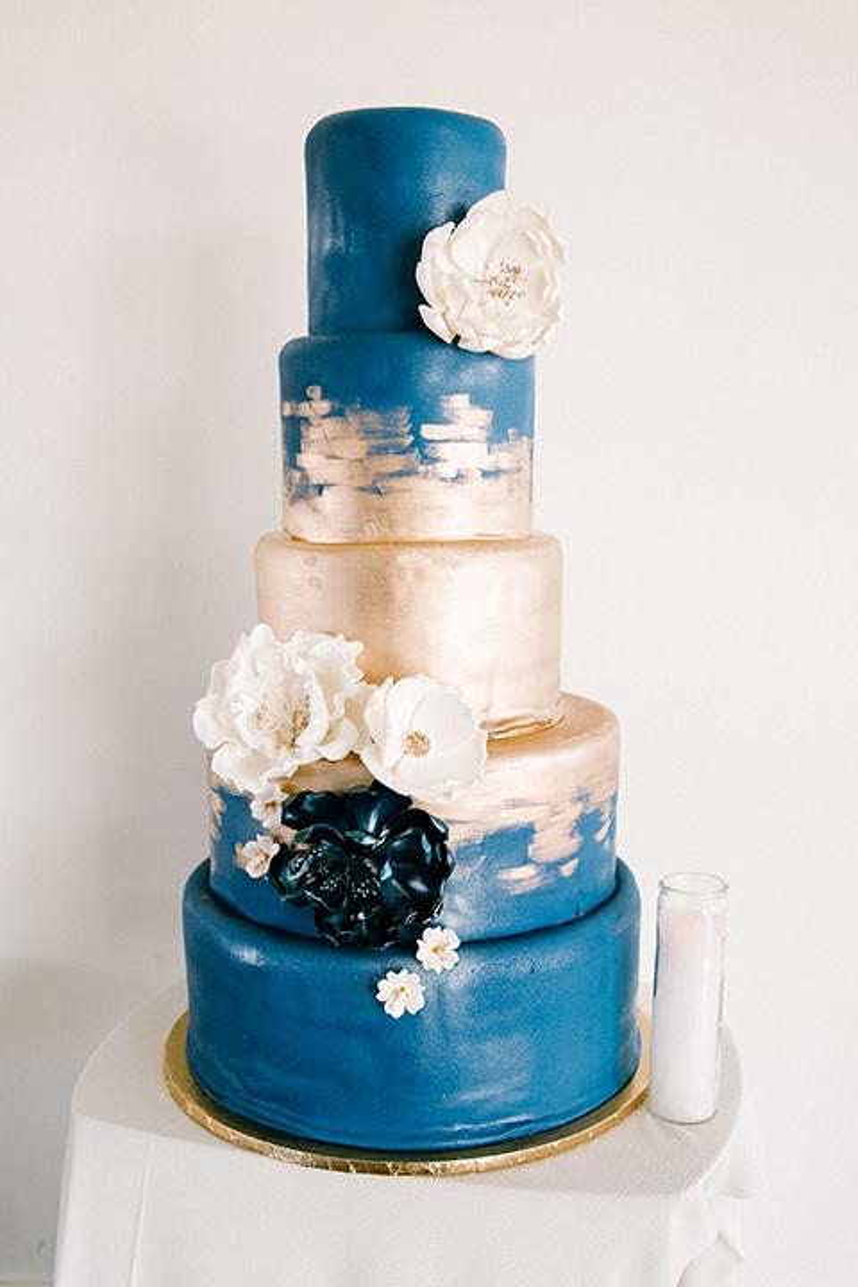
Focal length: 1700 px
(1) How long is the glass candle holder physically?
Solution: 0.20 meters
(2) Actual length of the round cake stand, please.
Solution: 0.35 meters
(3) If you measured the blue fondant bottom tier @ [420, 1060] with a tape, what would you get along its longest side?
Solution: 0.34 meters
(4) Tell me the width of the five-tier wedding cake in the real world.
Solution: 0.31 meters
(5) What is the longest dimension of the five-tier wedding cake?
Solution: 0.79 meters
